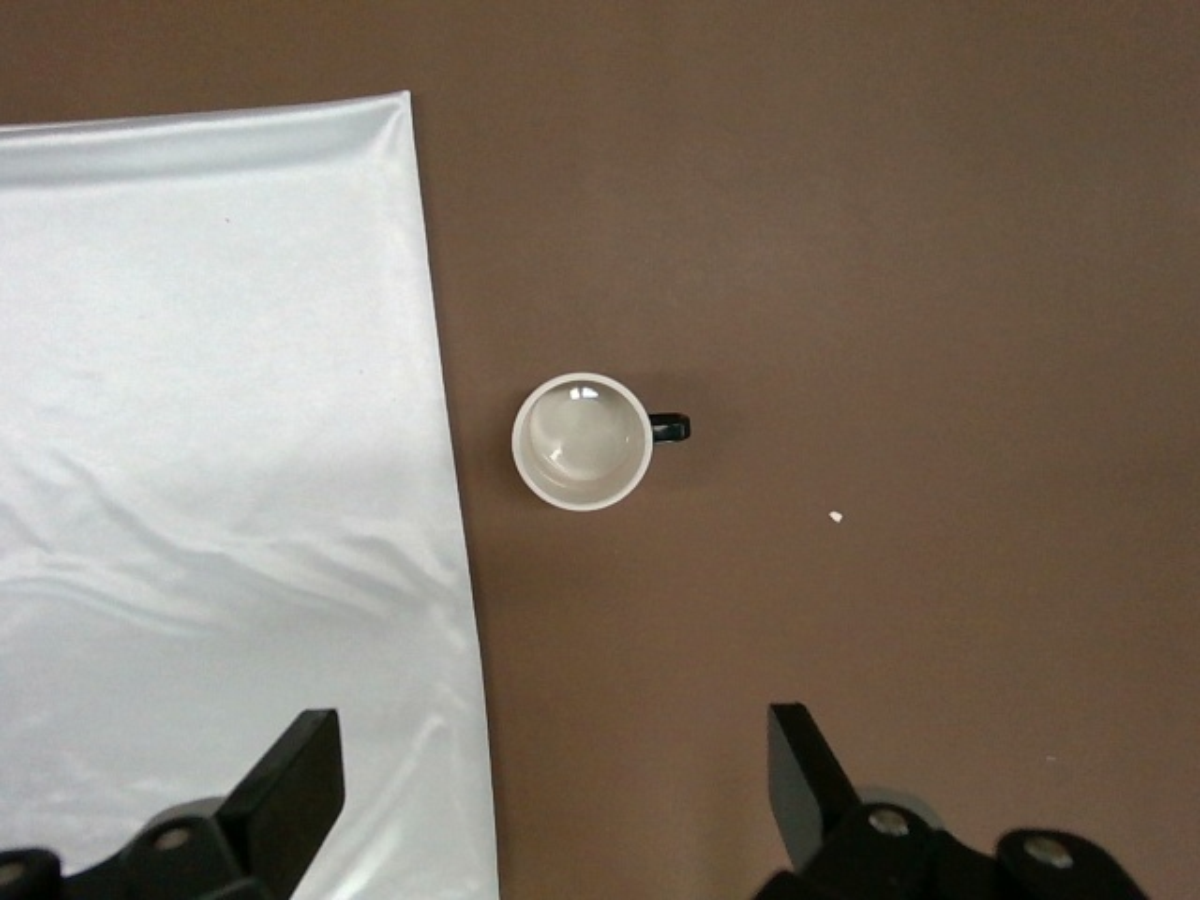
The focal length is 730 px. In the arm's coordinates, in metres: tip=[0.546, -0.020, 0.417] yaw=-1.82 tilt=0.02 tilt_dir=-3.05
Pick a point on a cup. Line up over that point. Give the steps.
Cup: at (585, 435)
Spot straight below the gripper: (582, 459)
Error right in the image ≈ 0.002 m
Error up in the image ≈ 0.019 m
Image right, in the arm's axes = (cos(yaw), sin(yaw)) = (cos(-1.82), sin(-1.82)) = (-0.247, -0.969)
Image up, in the arm's axes = (-sin(yaw), cos(yaw)) = (0.969, -0.247)
Move = error right · image right + error up · image up = 0.002 · (-0.247, -0.969) + 0.019 · (0.969, -0.247) = (0.018, -0.007) m
New position = tip + move = (0.546, -0.020) + (0.018, -0.007) = (0.564, -0.027) m
Length of the move = √(0.018² + (-0.007)²) = 0.019 m
Lined up to begin with (within 0.02 m)? 0.019 < 0.02, so yes
